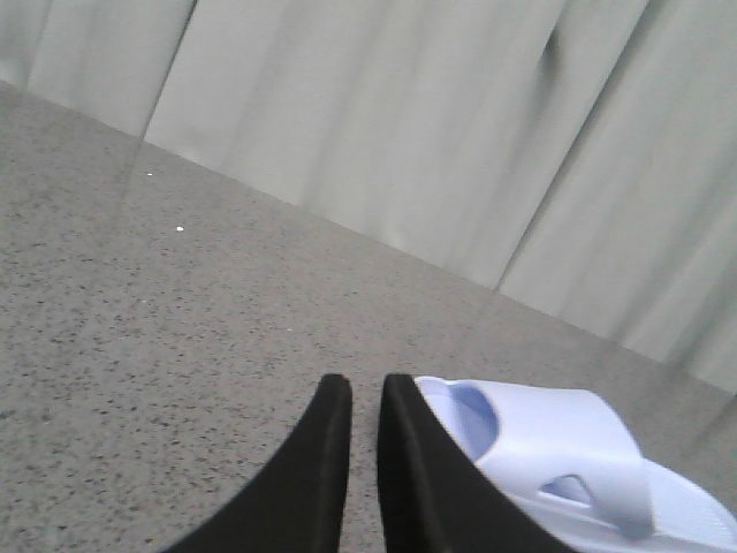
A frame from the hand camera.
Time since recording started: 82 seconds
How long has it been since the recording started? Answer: 82 seconds
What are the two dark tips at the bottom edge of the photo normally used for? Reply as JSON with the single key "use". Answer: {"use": "gripping and picking up objects"}
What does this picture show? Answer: A pale, slipper-like object lies on a speckled brownish-grey surface near two dark gripper tips, with a light, vertically folded backdrop behind.
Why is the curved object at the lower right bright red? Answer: It isn't red; it is white with a slight bluish tint.
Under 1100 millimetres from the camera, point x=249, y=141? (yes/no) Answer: yes
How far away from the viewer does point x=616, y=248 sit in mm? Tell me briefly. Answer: Looking through the camera, point x=616, y=248 is about 698 millimetres away.
